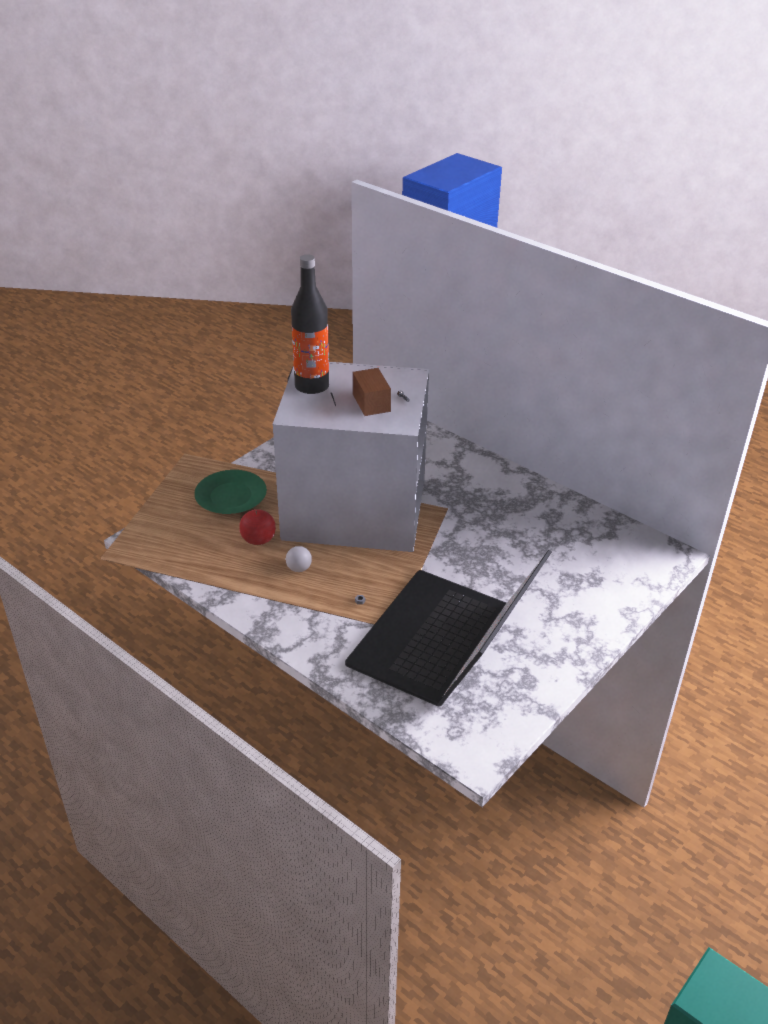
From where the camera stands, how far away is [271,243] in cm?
503.1

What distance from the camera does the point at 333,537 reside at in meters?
2.37

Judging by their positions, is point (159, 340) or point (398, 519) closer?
point (398, 519)

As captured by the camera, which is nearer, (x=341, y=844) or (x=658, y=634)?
(x=341, y=844)

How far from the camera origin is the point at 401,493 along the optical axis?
7.429 feet

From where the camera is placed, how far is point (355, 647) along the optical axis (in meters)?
2.14

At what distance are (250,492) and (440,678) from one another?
0.73 meters

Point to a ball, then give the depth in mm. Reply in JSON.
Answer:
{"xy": [298, 559], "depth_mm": 2272}

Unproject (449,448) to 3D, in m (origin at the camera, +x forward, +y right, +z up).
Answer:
(2.682, 0.167, 0.162)

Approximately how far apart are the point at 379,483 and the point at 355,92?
2.88 meters

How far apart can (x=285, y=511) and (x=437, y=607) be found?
0.41 meters

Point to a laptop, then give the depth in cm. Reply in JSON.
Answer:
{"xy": [433, 635], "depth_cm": 214.7}

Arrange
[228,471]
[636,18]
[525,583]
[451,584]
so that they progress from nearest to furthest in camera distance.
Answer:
[525,583], [451,584], [228,471], [636,18]

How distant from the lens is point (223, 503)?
2487 mm

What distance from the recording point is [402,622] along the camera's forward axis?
2176 millimetres

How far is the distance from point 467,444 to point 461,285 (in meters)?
0.42

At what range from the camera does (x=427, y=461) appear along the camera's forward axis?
263.7cm

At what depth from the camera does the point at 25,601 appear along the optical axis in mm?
2150

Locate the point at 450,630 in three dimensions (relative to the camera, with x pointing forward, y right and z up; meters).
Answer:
(2.158, 0.137, -0.243)
